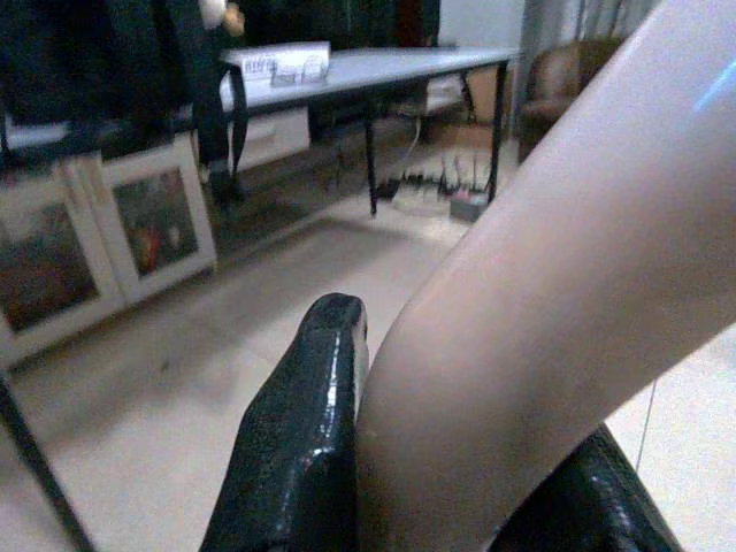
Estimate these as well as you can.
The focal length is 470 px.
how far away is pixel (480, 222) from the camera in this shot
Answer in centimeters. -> 6.6 centimeters
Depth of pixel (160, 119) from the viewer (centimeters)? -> 58.1 centimeters
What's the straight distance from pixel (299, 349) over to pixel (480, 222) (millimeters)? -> 33 millimeters
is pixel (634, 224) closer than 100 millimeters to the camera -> yes
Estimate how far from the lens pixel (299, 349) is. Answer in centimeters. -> 7.2 centimeters
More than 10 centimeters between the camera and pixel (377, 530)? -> no
